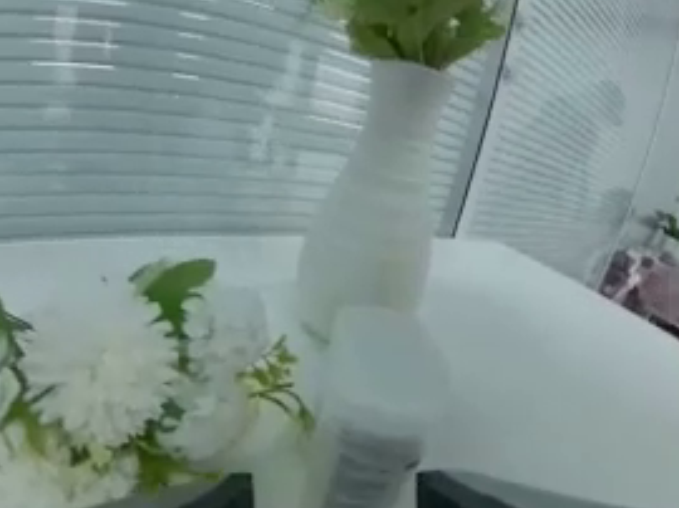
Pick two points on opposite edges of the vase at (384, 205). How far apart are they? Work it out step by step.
Real size ≈ 7.6 cm
Endpoints: (327, 194), (433, 215)
Size in the image = √((433 − 327)² + (215 − 194)²) = 108 px
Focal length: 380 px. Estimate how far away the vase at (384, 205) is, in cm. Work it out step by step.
Depth = focal length × real size / size in the image = 380 × 7.6 / 108 = 26.7 cm
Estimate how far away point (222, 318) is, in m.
0.15
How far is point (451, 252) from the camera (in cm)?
65.0
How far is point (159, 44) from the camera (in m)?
0.34
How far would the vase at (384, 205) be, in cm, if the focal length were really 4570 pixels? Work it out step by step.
Depth = focal length × real size / size in the image = 4570 × 7.6 / 108 = 321.6 cm
